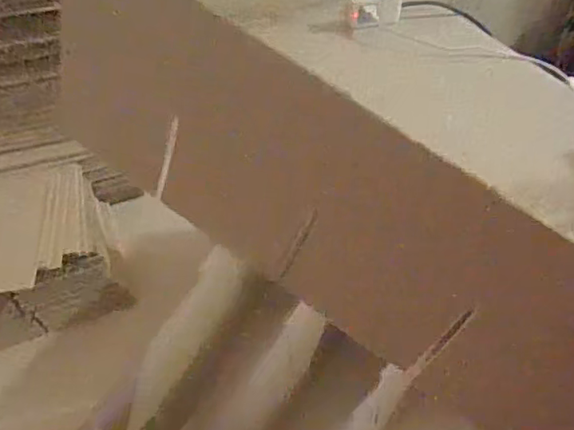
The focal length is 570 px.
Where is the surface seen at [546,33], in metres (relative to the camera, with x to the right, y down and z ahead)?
(0.608, -0.426, 1.308)

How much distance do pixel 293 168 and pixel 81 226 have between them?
326mm

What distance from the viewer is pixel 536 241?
240 millimetres

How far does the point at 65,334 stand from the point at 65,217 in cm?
11.1

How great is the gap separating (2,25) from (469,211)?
52.9 cm

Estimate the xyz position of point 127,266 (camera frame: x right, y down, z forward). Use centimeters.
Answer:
(-16.9, 5.5, 60.8)

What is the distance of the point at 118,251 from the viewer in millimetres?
615

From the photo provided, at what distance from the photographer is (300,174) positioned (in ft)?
0.979

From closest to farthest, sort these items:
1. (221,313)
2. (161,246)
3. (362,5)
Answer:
(221,313) → (161,246) → (362,5)

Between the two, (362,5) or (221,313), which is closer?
(221,313)

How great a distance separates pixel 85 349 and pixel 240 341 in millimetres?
206

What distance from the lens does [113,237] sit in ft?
2.050

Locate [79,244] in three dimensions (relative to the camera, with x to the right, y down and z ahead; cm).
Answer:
(-19.3, 2.8, 53.7)

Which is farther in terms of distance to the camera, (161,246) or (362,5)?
(362,5)

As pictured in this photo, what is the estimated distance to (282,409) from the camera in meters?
0.402

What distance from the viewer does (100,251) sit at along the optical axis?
1.802 ft

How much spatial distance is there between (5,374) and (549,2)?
128.4cm

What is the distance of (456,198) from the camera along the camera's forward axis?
0.835 feet

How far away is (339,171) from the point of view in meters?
0.287

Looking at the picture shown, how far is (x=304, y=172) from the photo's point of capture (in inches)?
11.71

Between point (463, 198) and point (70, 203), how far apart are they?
1.396ft

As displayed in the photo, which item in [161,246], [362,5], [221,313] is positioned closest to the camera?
[221,313]
